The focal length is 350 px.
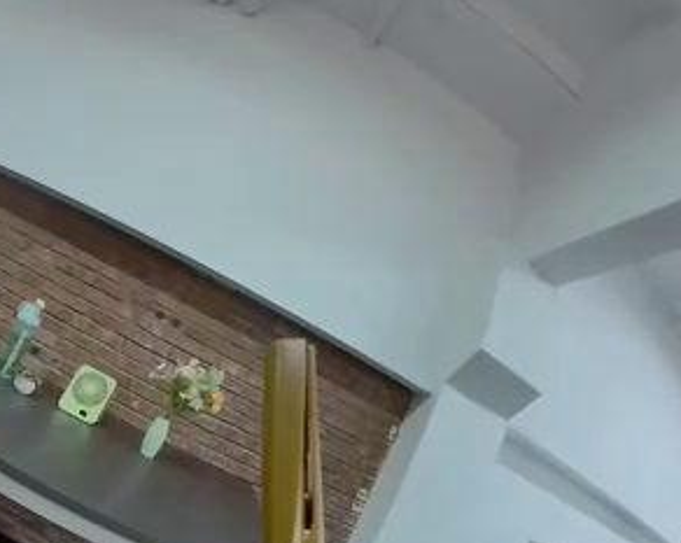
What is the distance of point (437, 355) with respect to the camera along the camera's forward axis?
1.490 metres

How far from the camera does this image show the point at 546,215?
167.8 centimetres

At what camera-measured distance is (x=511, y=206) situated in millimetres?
1985

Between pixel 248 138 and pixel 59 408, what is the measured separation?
127.8cm

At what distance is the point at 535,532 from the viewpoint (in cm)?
153.3

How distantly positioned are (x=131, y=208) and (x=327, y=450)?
1.252 metres

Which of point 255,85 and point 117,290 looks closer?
point 117,290

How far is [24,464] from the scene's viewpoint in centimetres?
39.4

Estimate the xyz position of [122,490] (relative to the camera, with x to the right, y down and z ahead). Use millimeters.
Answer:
(-437, 410, 522)

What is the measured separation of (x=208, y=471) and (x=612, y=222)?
1787mm

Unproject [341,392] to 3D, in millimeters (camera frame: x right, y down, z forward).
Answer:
(10, 505, 1423)

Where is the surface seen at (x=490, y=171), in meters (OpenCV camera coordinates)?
(0.840, -0.592, 2.017)

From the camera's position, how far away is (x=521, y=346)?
140.3cm

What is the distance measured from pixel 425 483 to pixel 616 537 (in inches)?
83.13

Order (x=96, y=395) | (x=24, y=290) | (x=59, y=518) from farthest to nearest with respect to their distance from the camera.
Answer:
1. (x=24, y=290)
2. (x=96, y=395)
3. (x=59, y=518)

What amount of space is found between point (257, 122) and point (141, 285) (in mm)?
867

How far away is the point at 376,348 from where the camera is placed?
1402 mm

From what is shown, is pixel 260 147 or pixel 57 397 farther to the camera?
pixel 260 147

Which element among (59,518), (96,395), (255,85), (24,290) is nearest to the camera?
(59,518)

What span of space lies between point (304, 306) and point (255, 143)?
0.746m

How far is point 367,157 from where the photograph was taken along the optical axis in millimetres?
1715

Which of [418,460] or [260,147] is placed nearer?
[418,460]

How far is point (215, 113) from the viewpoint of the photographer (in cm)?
152.7
